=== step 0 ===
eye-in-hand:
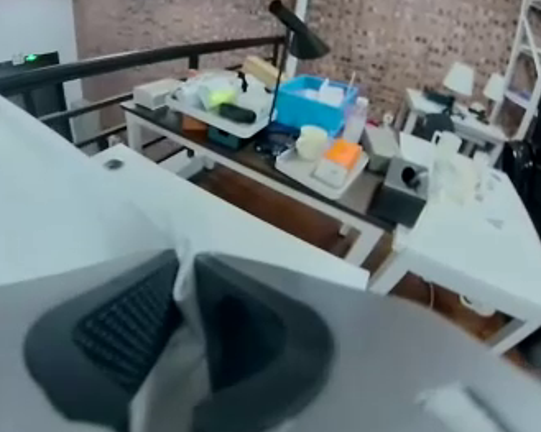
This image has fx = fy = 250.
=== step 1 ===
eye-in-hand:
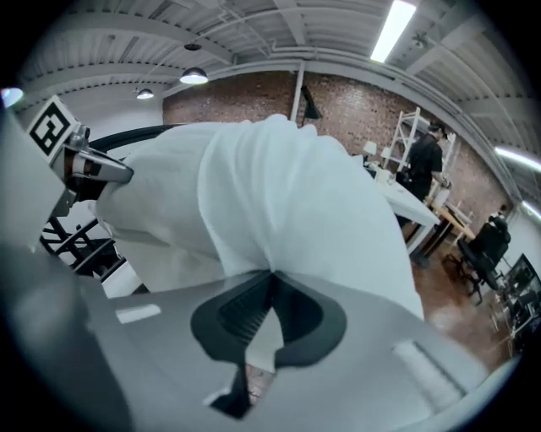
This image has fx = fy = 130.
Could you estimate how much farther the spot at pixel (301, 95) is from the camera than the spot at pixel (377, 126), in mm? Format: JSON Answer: {"answer_mm": 294}
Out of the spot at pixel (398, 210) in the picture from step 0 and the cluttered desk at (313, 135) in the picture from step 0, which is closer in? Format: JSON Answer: {"answer": "spot at pixel (398, 210) in the picture from step 0"}
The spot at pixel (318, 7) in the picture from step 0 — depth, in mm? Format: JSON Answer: {"answer_mm": 2039}
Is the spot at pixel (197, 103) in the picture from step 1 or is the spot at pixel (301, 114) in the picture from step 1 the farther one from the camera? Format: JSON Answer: {"answer": "spot at pixel (197, 103) in the picture from step 1"}
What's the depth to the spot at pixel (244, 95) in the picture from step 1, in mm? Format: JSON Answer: {"answer_mm": 2458}
